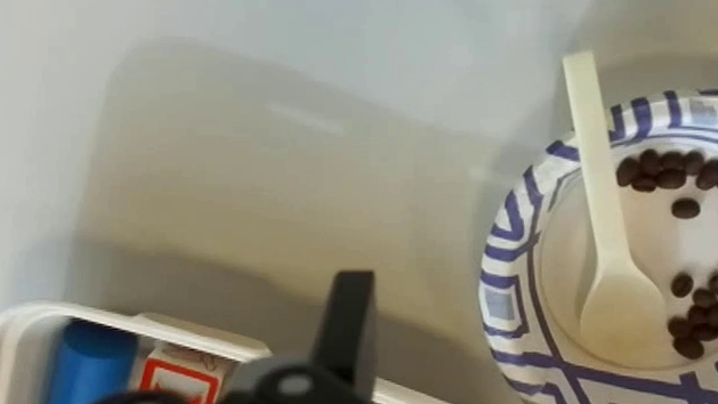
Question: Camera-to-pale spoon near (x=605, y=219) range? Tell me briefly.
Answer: Estimated at 0.300 metres.

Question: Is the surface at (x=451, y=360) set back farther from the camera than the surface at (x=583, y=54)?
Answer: yes

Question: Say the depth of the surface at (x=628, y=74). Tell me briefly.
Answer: Depth: 0.315 metres.

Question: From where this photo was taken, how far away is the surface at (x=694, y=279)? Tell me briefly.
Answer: About 0.335 metres from the camera.

